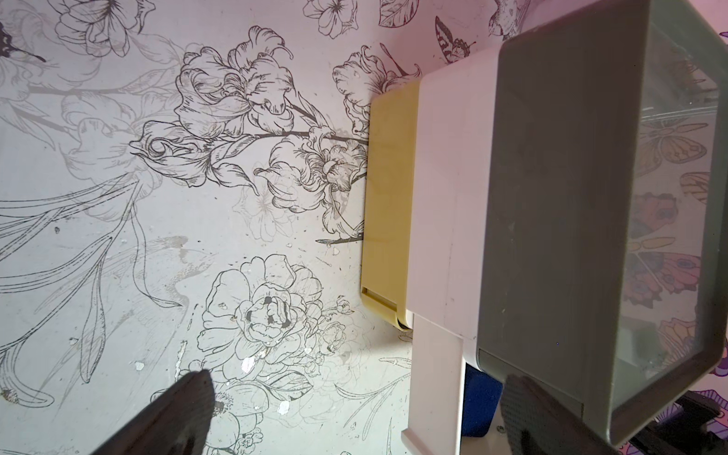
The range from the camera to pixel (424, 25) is 13.1 inches.
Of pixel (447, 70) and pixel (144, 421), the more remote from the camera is pixel (447, 70).
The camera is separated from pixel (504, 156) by 7.1 inches.
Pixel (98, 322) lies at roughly 8.5 inches from the camera.
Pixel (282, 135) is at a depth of 10.5 inches.
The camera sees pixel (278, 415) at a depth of 11.5 inches.
